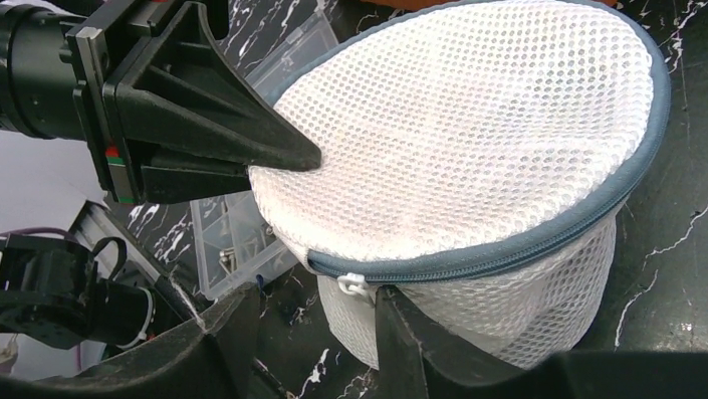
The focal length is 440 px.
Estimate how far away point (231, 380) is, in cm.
11.0
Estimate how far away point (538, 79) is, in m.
0.168
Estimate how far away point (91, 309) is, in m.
0.394
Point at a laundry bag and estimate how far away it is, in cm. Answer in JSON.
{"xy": [479, 114], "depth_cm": 17.3}
